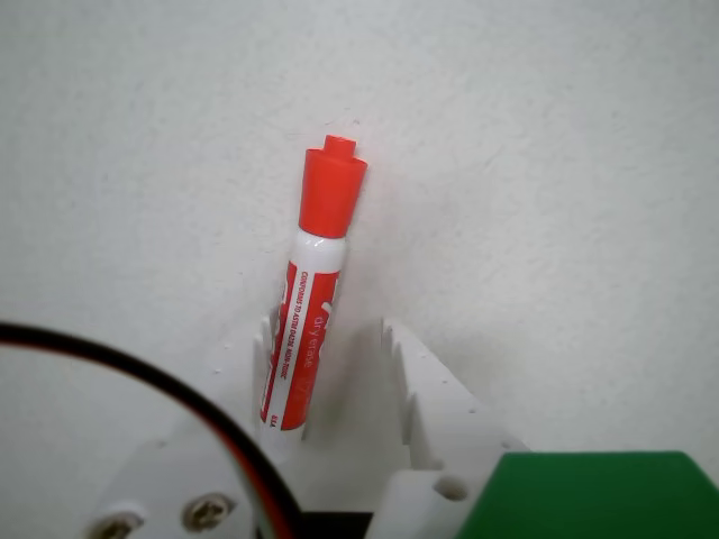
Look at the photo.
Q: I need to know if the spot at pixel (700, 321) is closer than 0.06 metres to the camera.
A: No.
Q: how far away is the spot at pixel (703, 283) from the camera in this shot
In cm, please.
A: 13.0 centimetres.
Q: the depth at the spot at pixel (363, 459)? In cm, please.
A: 16.1 centimetres.
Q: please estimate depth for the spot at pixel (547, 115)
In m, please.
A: 0.111 metres.
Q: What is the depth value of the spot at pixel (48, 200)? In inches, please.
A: 4.7 inches.
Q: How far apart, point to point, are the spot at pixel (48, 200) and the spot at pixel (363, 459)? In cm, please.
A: 14.5 centimetres.
